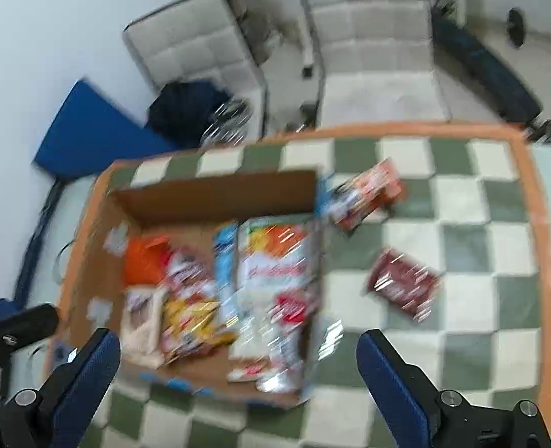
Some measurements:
Determine whether the point at (x=364, y=117) is located at a distance greater than 61 inches from the camera.
[A] No
[B] Yes
Answer: [A] No
Compute the depth of the point at (x=239, y=84) in camera coordinates.
[A] 41.2 inches
[B] 81.1 inches
Answer: [A] 41.2 inches
Guess how far the point at (x=168, y=407) is from the lens.
[A] 14.4 inches
[B] 8.5 inches
Answer: [A] 14.4 inches
Say which is nearer to the lens: the checkered mat located at (x=467, y=357) or the point at (x=73, y=283).
[A] the point at (x=73, y=283)
[B] the checkered mat located at (x=467, y=357)
Answer: [B] the checkered mat located at (x=467, y=357)
